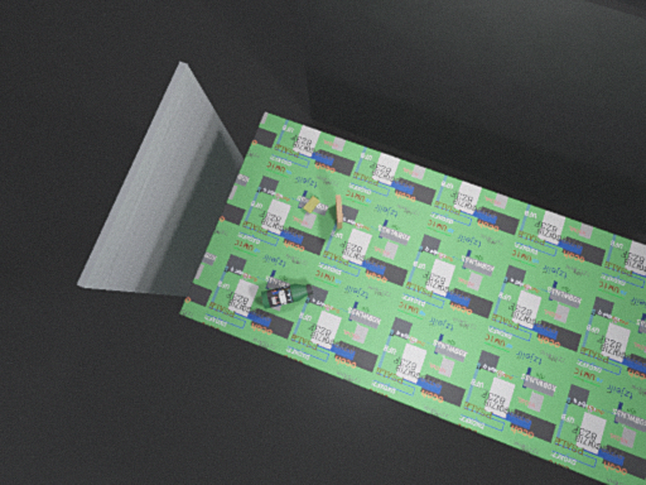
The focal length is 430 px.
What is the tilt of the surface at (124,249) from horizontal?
90°.
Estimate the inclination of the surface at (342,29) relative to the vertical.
0°.
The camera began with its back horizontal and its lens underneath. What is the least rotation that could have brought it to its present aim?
9°.
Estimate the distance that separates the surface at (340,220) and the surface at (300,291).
20.6 cm.
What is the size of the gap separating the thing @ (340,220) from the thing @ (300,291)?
16.3 cm.
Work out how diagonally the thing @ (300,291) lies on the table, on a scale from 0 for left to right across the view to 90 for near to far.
13°.
